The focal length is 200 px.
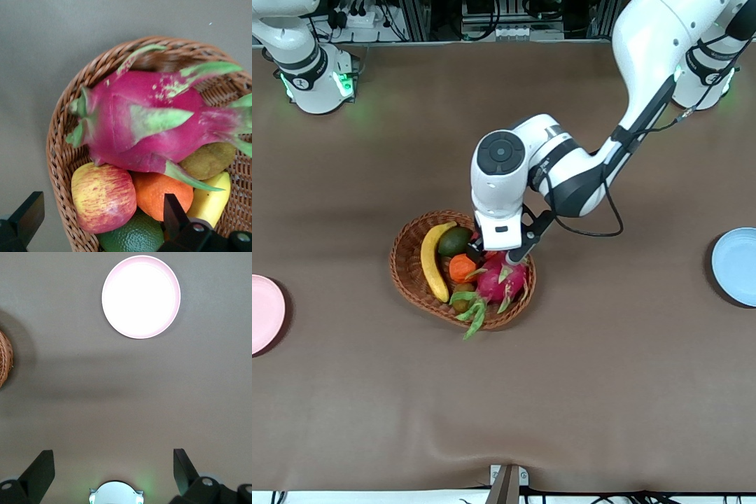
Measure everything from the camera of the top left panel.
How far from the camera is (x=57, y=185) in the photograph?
0.717ft

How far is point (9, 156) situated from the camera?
0.265 m

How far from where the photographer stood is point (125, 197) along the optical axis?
188 millimetres

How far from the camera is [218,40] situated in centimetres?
25.8

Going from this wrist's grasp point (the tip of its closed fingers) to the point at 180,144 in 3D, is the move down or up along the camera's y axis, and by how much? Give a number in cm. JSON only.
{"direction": "up", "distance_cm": 4.9}

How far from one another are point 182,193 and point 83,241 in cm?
13.0

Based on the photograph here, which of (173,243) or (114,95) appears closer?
(173,243)

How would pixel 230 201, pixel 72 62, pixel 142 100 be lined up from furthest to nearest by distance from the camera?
pixel 230 201, pixel 72 62, pixel 142 100

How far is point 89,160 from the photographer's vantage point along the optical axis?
0.834 ft

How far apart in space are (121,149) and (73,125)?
0.251 ft

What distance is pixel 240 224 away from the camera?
0.273 m

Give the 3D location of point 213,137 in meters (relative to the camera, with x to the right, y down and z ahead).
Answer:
(0.076, 0.010, 0.178)

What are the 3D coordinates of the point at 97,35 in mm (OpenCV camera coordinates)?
(-34, -110, 246)

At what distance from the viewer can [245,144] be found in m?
0.162

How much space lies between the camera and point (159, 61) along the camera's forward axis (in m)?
0.206

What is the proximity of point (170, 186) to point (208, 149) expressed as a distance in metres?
0.060

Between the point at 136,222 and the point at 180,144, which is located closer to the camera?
the point at 180,144

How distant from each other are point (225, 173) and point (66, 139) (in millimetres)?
199

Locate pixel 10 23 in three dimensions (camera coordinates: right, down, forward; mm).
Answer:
(-137, -122, 236)

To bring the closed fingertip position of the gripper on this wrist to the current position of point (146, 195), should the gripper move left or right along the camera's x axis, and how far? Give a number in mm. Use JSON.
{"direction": "right", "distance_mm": 39}

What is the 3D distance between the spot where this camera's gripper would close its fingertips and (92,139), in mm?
54

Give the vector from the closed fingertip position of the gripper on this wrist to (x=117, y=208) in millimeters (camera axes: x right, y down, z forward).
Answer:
(10, 11, 22)

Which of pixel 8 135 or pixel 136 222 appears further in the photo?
pixel 8 135

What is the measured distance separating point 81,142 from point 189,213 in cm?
17.2

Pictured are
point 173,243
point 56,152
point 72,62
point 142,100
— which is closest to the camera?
point 173,243

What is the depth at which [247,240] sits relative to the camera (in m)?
0.096

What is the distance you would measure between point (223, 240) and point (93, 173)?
4.71 inches
